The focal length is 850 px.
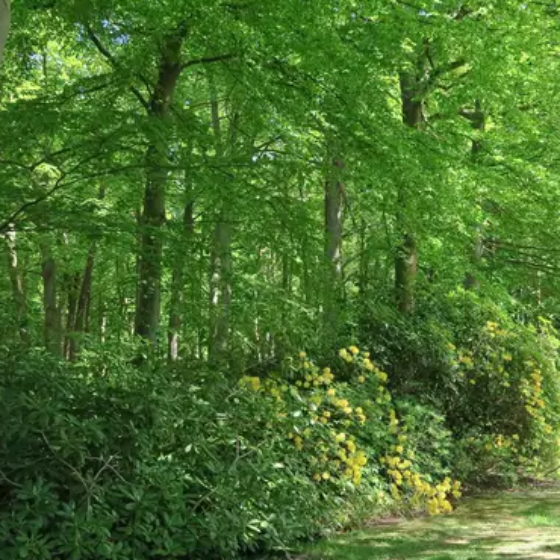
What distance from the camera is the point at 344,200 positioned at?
995 centimetres

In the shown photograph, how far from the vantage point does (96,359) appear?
7849 mm

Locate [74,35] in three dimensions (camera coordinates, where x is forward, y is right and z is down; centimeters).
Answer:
(918, -214, -255)

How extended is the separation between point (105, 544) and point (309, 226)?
3.26 metres

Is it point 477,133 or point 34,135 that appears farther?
point 477,133

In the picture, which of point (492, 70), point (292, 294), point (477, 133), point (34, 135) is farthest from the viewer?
point (477, 133)

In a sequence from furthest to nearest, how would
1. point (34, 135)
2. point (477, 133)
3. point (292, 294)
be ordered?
point (477, 133), point (292, 294), point (34, 135)

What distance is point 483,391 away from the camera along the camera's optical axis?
12929mm

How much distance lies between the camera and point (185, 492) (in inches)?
277

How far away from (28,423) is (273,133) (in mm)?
4169

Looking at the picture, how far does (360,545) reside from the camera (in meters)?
7.94

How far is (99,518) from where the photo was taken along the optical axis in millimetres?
6328

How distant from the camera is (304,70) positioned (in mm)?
8531

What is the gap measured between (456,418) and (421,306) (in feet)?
5.98

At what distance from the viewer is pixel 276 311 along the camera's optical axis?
8.40 m

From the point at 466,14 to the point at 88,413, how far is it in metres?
8.99

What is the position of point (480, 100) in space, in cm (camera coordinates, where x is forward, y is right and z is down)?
(1330, 313, -279)

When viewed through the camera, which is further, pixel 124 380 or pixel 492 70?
pixel 492 70

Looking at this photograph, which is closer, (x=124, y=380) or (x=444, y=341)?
(x=124, y=380)

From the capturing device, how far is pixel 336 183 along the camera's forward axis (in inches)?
359

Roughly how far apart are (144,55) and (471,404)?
7.63 m

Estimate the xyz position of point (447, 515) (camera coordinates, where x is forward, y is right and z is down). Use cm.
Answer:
(1025, 207, 291)

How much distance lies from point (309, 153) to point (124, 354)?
269 cm
